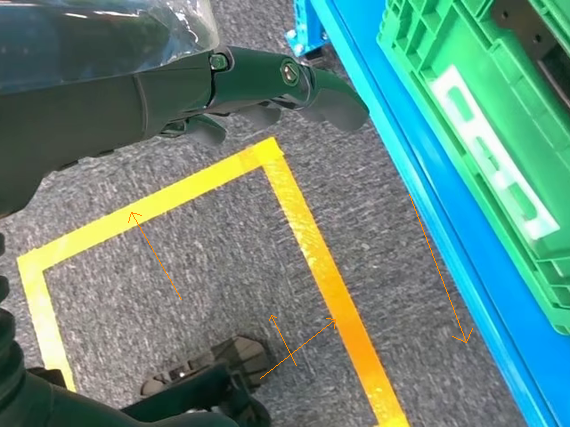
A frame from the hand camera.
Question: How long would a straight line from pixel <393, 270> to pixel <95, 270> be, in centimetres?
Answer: 43.8 cm

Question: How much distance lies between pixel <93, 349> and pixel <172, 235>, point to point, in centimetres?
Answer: 20.5 cm

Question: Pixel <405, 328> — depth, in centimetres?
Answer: 52.1 cm

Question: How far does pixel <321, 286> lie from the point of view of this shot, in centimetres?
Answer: 54.2 cm

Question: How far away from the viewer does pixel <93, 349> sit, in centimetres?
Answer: 55.1 cm

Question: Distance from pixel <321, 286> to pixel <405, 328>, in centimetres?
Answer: 12.3 cm

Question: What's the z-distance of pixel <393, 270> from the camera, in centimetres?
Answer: 53.6 cm

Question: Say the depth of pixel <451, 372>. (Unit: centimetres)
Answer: 50.4 cm

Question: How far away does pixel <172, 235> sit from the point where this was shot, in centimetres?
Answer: 57.1 cm

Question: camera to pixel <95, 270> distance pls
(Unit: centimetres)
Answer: 57.1 cm

